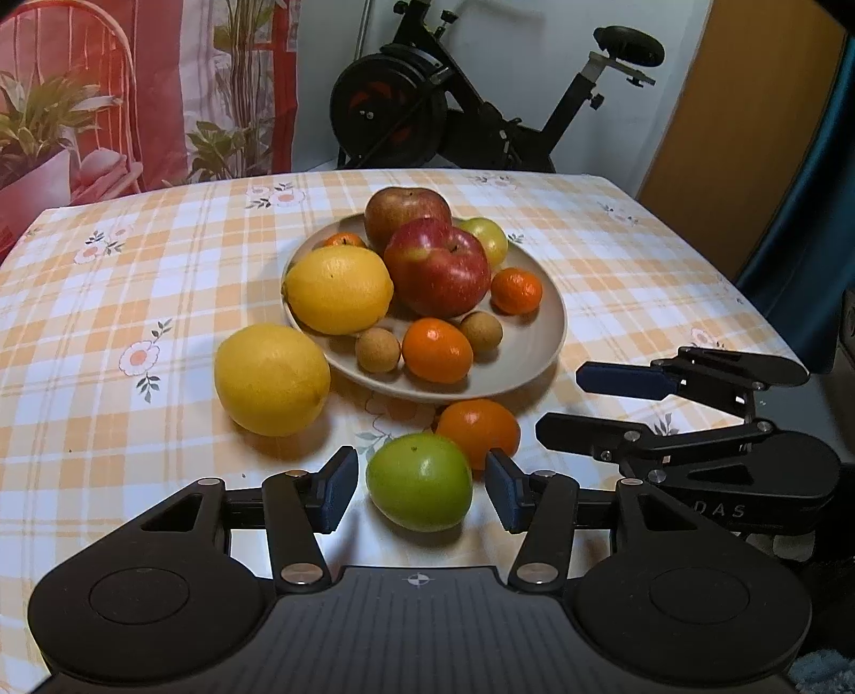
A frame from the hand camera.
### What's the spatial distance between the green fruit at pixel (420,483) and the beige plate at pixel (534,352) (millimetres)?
Approximately 145 millimetres.

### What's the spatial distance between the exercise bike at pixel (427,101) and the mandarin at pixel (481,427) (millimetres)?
Approximately 1260 millimetres.

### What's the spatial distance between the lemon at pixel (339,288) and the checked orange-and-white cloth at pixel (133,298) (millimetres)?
Approximately 179 millimetres.

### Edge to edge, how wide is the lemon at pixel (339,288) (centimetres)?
About 6.1 centimetres.

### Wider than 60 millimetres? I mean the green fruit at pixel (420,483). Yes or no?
No

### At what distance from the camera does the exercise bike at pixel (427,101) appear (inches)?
Estimated at 43.2 inches.

